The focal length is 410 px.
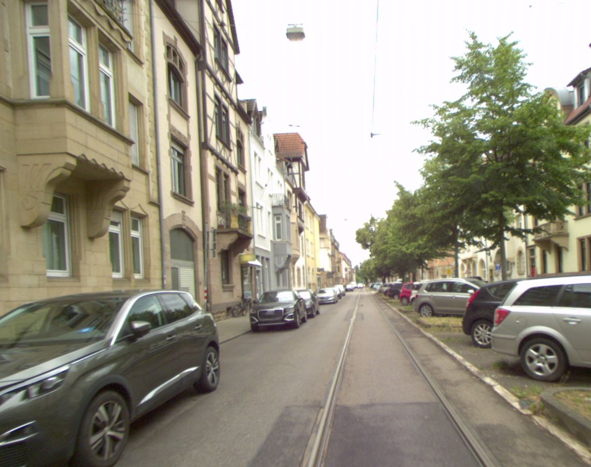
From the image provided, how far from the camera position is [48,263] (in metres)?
10.8

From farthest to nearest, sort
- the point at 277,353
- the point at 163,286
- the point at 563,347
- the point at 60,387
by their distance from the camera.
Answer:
1. the point at 163,286
2. the point at 277,353
3. the point at 563,347
4. the point at 60,387

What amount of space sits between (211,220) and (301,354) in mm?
10624

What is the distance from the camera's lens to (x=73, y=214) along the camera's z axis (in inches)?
431

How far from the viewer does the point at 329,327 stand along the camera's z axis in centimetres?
1576

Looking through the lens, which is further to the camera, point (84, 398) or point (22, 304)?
point (22, 304)

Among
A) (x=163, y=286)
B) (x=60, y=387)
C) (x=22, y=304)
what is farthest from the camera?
(x=163, y=286)

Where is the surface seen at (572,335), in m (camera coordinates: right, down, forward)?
(3.61, 1.29, 4.69)

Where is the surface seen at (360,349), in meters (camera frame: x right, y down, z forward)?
(1.67, 2.92, 9.81)

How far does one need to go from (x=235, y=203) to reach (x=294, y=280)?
784 inches

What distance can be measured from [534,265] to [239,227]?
27332mm

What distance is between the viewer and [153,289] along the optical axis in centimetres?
1411

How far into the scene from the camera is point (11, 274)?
896 cm

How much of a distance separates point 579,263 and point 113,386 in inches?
1209

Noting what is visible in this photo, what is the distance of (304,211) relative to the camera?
5068 centimetres

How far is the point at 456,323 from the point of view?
12.5 meters

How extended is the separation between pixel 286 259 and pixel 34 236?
77.5ft

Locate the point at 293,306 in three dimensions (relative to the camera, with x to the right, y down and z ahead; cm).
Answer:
(2, 276, 1509)

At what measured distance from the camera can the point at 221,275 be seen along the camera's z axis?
65.6 ft

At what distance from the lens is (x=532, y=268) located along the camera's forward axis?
33.9 meters

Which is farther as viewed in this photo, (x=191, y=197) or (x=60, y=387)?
(x=191, y=197)

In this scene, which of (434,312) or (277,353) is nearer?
(277,353)

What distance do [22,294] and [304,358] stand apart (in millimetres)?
5895
